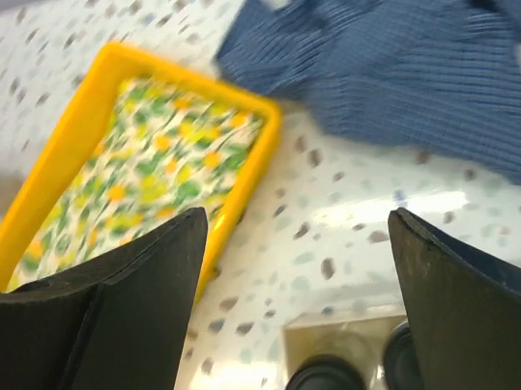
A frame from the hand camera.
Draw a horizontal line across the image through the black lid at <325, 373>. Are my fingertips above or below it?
Above
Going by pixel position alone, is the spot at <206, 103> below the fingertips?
No
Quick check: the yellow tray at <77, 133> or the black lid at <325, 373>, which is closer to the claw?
The black lid
